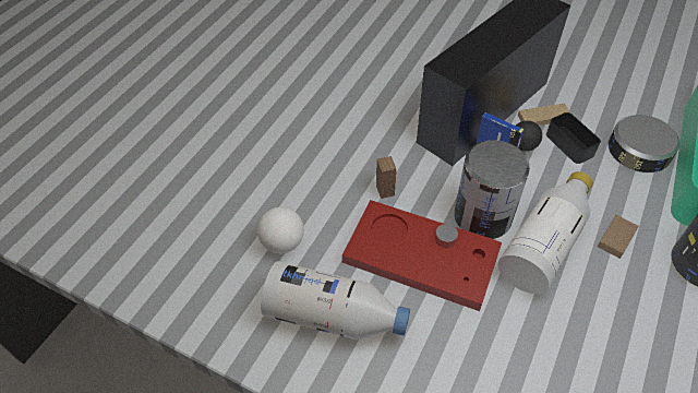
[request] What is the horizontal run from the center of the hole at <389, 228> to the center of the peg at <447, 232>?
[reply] approximately 7 centimeters
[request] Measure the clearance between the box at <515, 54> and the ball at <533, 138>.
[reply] approximately 3 centimeters
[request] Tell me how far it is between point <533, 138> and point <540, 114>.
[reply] approximately 8 centimeters
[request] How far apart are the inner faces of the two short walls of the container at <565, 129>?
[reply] approximately 7 centimeters
